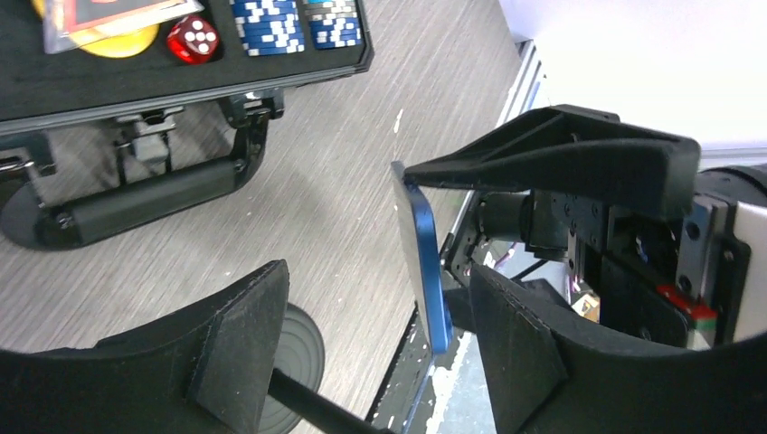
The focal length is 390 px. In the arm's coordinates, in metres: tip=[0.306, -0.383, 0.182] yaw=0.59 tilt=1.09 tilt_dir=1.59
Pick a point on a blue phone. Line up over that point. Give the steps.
Blue phone: pixel (413, 208)
Going straight down, the gripper lands at: (201, 240)
Gap right in the image ~ 0.016 m
Gap up in the image ~ 0.022 m
Image right, in the arm's axes = (cos(yaw), sin(yaw)) = (cos(0.59), sin(0.59)) = (0.831, 0.556)
Image up, in the arm's axes = (-sin(yaw), cos(yaw)) = (-0.556, 0.831)
Move = gap right * image right + gap up * image up = 0.016 * (0.831, 0.556) + 0.022 * (-0.556, 0.831) = (0.001, 0.027) m
Goal = tip + move = (0.306, -0.383) + (0.001, 0.027) = (0.307, -0.356) m
Length of the move = sqrt(0.001**2 + 0.027**2) = 0.027 m
Lined up already (within 0.02 m)? 0.027 >= 0.02, so no
